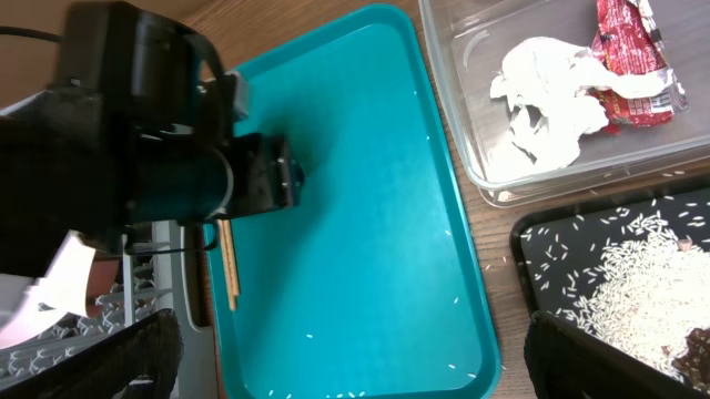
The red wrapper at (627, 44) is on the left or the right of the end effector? right
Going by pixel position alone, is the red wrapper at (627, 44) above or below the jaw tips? above
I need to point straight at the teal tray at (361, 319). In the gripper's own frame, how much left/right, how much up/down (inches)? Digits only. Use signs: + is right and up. 0.3, -7.7
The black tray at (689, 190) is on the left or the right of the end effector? right
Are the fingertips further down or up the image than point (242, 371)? up
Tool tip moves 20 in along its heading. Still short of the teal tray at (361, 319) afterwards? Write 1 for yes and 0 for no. 0
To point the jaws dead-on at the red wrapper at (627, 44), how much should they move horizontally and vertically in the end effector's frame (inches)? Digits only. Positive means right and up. 8.4, 2.5
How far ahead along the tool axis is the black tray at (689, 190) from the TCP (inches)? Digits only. 7.3
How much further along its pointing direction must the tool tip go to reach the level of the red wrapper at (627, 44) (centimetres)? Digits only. 23.3
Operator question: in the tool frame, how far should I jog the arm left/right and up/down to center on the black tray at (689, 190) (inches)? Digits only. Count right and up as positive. 10.3, -1.5
